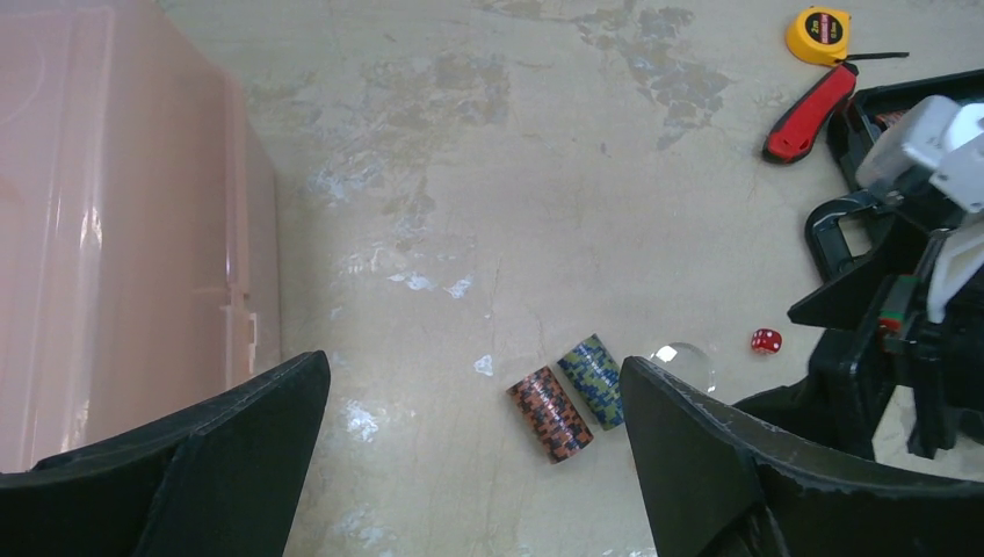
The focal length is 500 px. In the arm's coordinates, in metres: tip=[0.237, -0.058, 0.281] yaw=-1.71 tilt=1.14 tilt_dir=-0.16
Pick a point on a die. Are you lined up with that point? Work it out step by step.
Die: at (767, 339)
Where the gripper would land if lowered straight down: (470, 408)
Offset right in the image ≈ 0.253 m
Offset up in the image ≈ 0.057 m
Image right, in the arm's axes = (cos(yaw), sin(yaw)) = (cos(-1.71), sin(-1.71)) = (-0.139, -0.990)
Image up, in the arm's axes = (-sin(yaw), cos(yaw)) = (0.990, -0.139)
Move = offset right × image right + offset up × image up = 0.253 × (-0.139, -0.990) + 0.057 × (0.990, -0.139) = (0.021, -0.258) m
Target = tip + move = (0.237, -0.058) + (0.021, -0.258) = (0.258, -0.316) m
Distance to move = √(0.021² + (-0.258)²) = 0.259 m
Lined up (within 0.02 m)? 0.259 ≥ 0.02, so no
